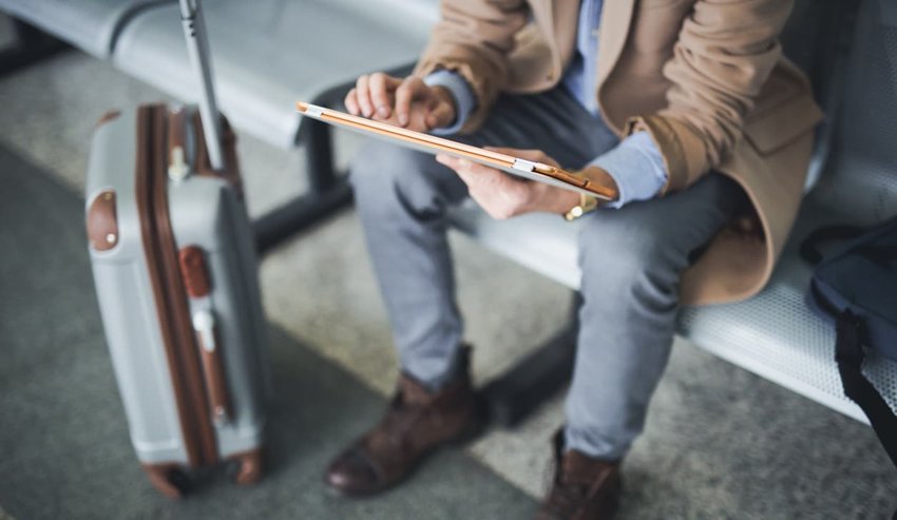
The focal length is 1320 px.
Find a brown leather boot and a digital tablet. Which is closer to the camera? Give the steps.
Brown leather boot: at (407, 434), depth ≈ 150.5 cm
Digital tablet: at (457, 152), depth ≈ 111.9 cm
Depths: 111.9 < 150.5
Answer: digital tablet
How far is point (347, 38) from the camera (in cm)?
169.1
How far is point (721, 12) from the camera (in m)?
1.270
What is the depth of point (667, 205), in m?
1.308
